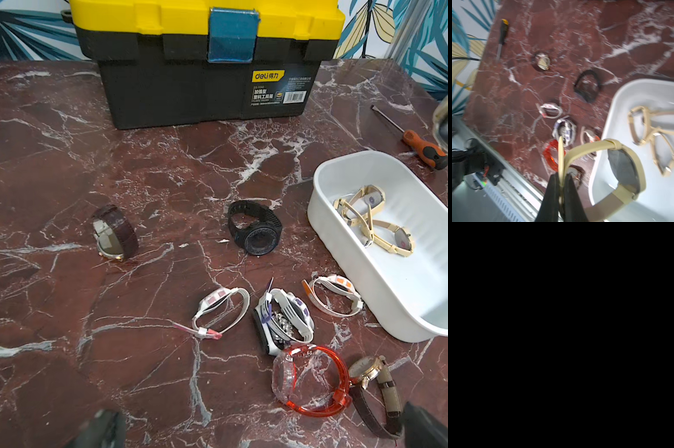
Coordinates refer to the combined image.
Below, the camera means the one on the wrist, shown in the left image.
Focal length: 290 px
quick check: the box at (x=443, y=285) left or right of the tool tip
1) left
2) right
2)
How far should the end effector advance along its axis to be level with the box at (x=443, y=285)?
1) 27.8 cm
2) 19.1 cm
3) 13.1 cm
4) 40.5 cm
1)
